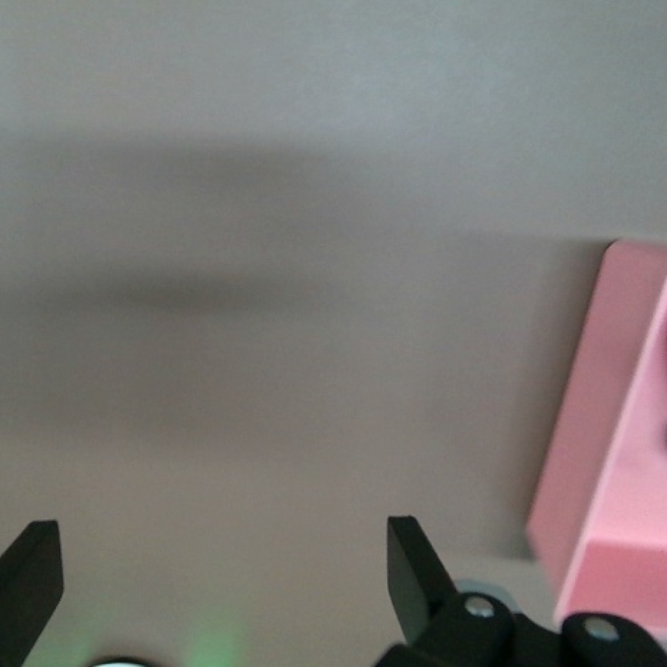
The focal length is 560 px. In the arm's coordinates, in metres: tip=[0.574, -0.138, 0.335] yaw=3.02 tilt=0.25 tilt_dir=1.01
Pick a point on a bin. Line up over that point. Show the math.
Bin: at (604, 452)
Going straight down, the gripper lands at: (288, 263)
Error right in the picture ≈ 0.245 m
Error up in the picture ≈ -0.121 m
Picture right, in the arm's axes = (cos(yaw), sin(yaw)) = (cos(3.02), sin(3.02)) = (-0.993, 0.121)
Picture up, in the arm's axes = (-sin(yaw), cos(yaw)) = (-0.121, -0.993)
Move = error right × picture right + error up × picture up = 0.245 × (-0.993, 0.121) + (-0.121) × (-0.121, -0.993) = (-0.229, 0.150) m
Goal = tip + move = (0.574, -0.138) + (-0.229, 0.150) = (0.345, 0.012) m
Distance to move = √((-0.229)² + 0.150²) = 0.274 m
Lined up before moving (within 0.02 m)? 0.274 ≥ 0.02, so no
